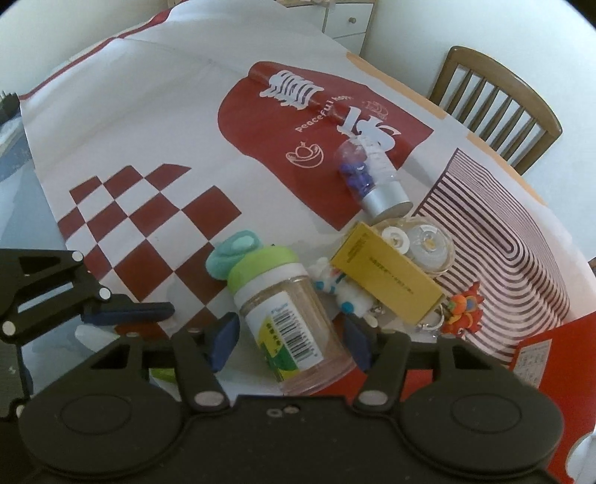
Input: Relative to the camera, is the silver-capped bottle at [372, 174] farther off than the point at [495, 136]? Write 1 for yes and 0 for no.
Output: 0
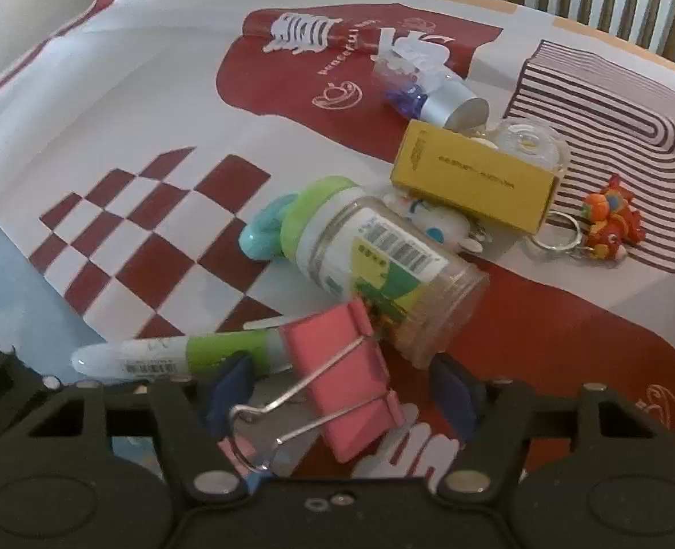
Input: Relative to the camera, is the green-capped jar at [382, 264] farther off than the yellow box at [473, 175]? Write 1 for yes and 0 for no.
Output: 0
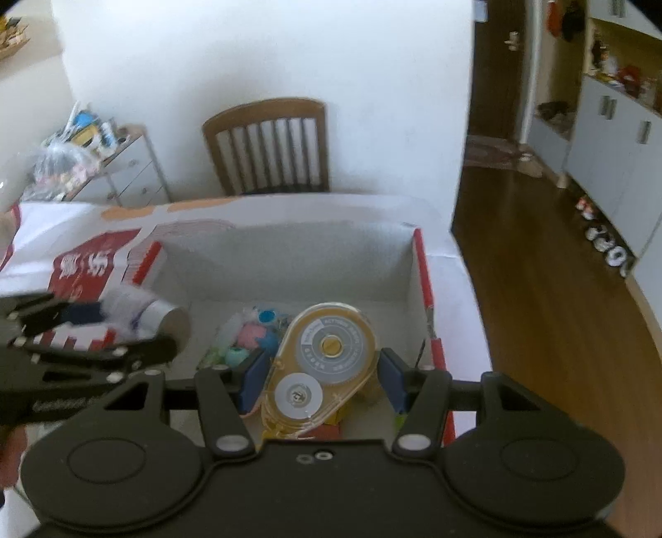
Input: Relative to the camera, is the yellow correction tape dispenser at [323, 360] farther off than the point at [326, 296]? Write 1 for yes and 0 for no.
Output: 0
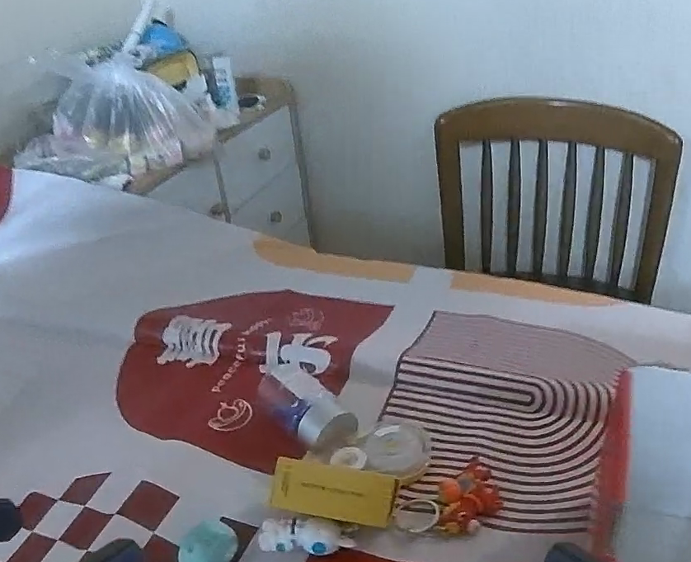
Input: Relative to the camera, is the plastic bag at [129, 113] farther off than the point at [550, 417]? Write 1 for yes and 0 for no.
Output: 1
